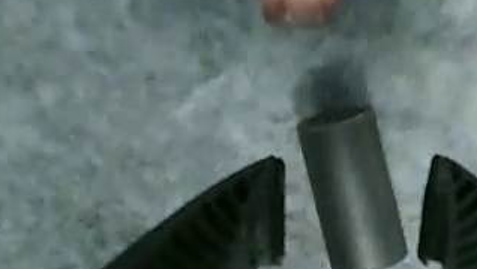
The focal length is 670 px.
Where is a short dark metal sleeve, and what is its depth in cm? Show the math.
Position in the image: (350, 185)
Endpoints: (313, 199), (390, 179)
Size in pixels = sqrt((390 - 313)**2 + (199 - 179)**2) = 80 px
True size ~ 1.6 cm
Distance = focal length * true size / size in pixels = 670 * 1.6 / 80 = 13.4 cm
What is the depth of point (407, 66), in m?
0.157
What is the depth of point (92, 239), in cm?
15.3
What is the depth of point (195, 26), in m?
0.153
